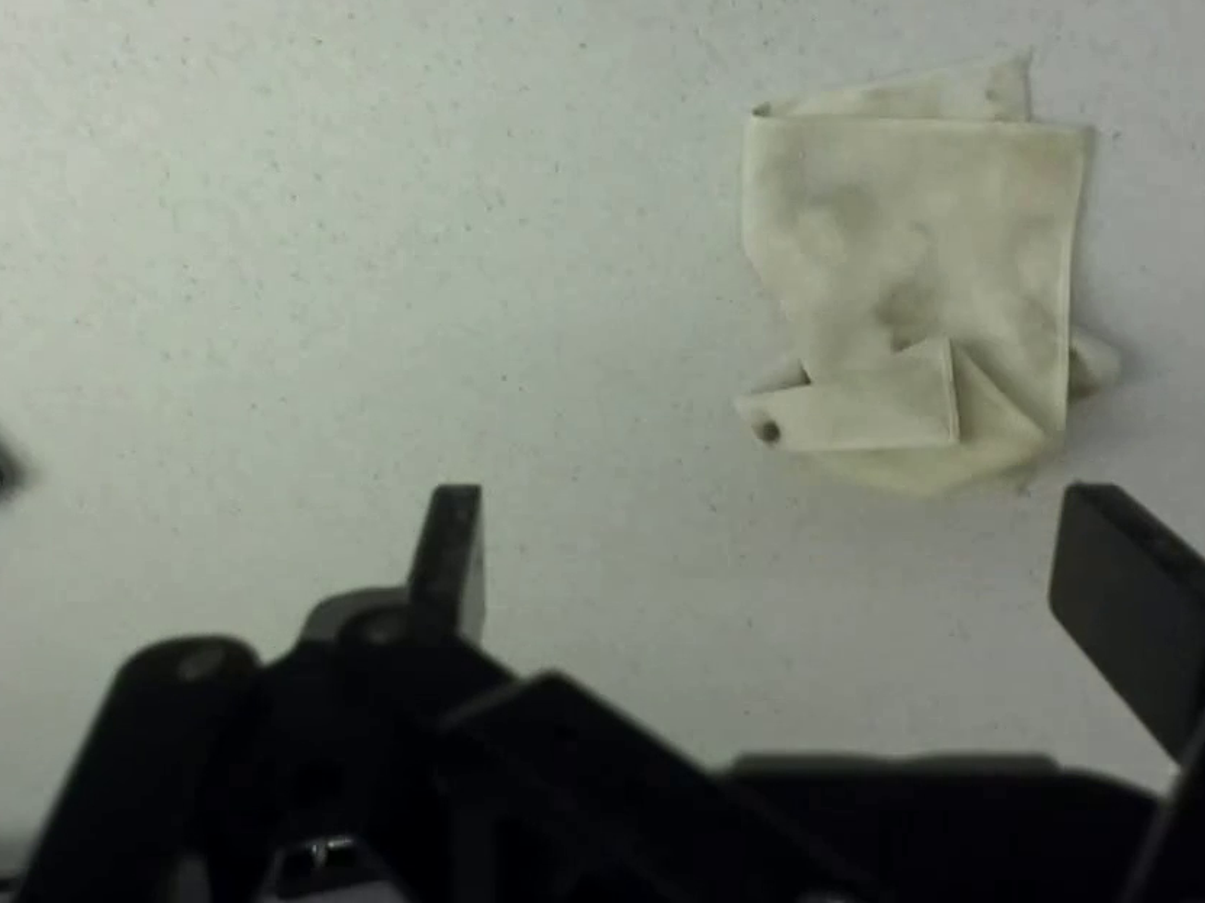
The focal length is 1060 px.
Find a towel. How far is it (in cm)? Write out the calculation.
Position in the image: (908, 236)
Endpoints: (892, 81), (940, 492)
Size in pixels = √((940 - 892)² + (492 - 81)²) = 414 px
Real size ≈ 18.7 cm
Distance from the camera = focal length · real size / size in pixels = 1060 · 18.7 / 414 = 47.9 cm
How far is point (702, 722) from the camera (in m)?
0.636
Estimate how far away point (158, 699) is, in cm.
10.3
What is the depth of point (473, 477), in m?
0.582
